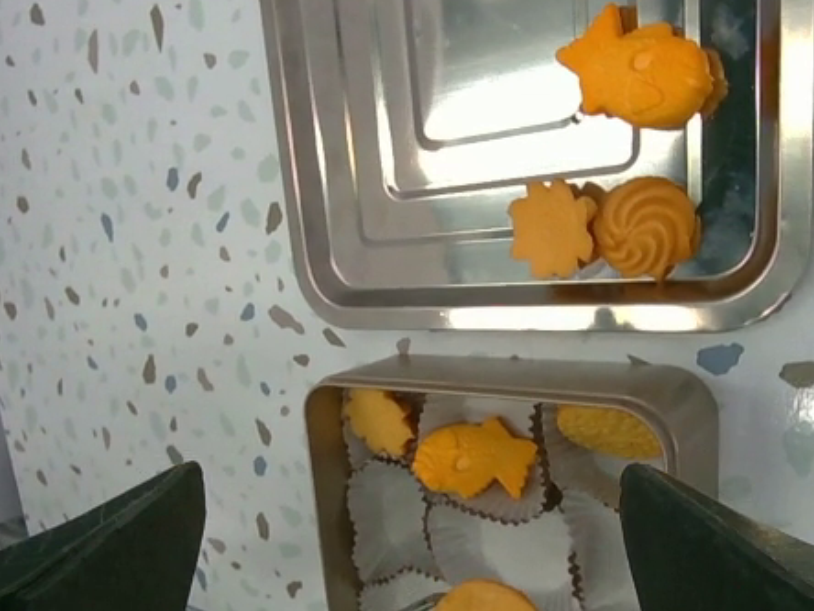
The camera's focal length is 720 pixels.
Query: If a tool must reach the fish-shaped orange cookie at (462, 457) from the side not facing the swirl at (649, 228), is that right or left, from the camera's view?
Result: left
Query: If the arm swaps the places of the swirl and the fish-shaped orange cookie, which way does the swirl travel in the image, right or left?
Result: left
